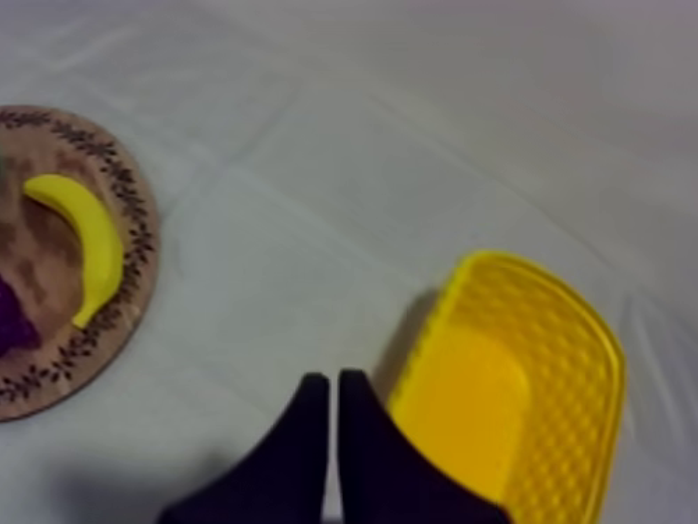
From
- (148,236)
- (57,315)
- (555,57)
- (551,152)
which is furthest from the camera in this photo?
(551,152)

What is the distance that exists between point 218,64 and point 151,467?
0.416 meters

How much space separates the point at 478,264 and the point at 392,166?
0.621 feet

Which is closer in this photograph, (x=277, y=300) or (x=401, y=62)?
(x=277, y=300)

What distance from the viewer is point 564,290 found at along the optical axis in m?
0.423

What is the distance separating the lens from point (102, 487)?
0.327 metres

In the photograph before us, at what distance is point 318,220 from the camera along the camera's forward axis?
49.6cm

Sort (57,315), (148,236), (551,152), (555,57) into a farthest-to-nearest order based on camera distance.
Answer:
(551,152) > (555,57) > (148,236) > (57,315)

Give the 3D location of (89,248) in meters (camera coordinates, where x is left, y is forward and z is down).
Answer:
(0.196, 0.377, -0.010)

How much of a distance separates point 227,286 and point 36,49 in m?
0.353

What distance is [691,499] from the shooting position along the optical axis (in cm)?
47.9

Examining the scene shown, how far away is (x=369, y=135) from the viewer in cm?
57.0

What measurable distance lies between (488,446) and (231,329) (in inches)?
9.32

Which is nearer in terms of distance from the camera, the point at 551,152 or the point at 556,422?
the point at 556,422

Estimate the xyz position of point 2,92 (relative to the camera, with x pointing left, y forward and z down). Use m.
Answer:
(0.353, 0.449, -0.172)

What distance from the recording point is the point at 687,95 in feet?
1.456

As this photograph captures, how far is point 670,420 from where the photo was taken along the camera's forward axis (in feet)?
1.707

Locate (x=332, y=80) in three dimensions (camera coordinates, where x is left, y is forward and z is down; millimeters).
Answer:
(19, 594, -207)

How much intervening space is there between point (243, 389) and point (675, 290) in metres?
0.530

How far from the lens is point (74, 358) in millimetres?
354

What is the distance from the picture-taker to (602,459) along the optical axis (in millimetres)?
359

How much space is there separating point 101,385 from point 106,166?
0.194 metres

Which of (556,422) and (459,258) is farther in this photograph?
(459,258)
